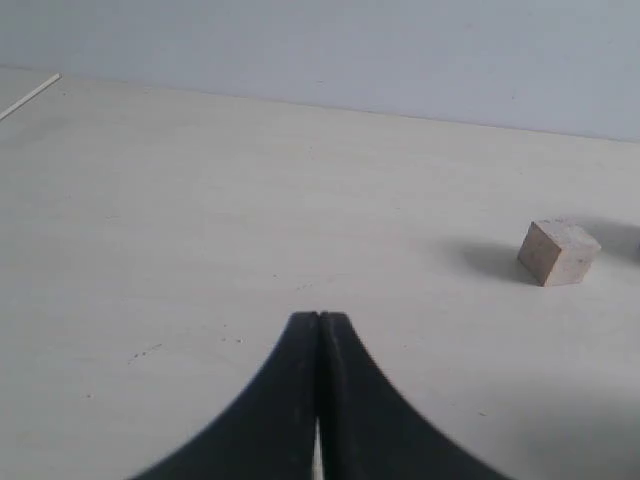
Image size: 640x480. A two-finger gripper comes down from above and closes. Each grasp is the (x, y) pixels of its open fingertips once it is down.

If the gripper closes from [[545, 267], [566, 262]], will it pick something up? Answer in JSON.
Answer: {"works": false, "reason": "too_narrow"}

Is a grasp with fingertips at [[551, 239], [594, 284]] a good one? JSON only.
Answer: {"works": true}

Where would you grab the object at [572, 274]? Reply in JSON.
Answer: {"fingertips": [[502, 249], [602, 268]]}

